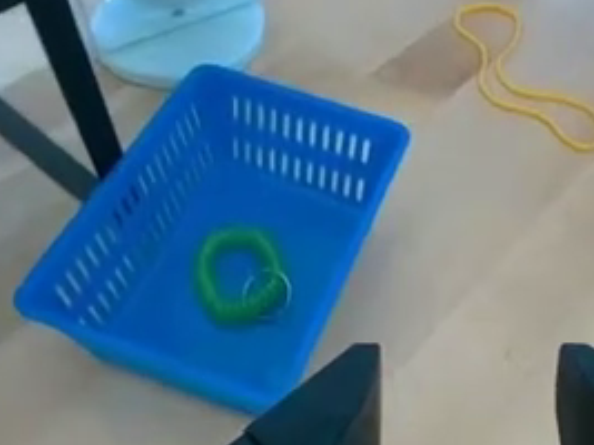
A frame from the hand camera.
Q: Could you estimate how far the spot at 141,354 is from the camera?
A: 27 cm
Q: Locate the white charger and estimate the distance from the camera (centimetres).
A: This image doesn't seem to have a white charger in it.
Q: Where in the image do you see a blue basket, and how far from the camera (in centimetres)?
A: 219,234, 36 cm
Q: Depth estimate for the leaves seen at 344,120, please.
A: No leaves in view, so I can't say.
